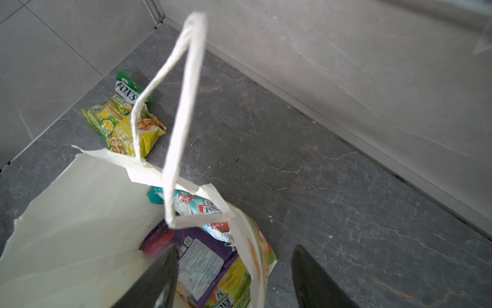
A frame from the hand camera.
A vertical line starts at the photo's centre and slides sideways. To reach a side edge without ever crossing the bag near (72, 261), which way should it slide, left or right? Answer in JSON. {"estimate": "right"}
If something struck the bag near (72, 261) on its right as seen in the photo, would the bag near (72, 261) move toward the middle or the edge of the frame? Answer in JSON. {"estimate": "the edge"}
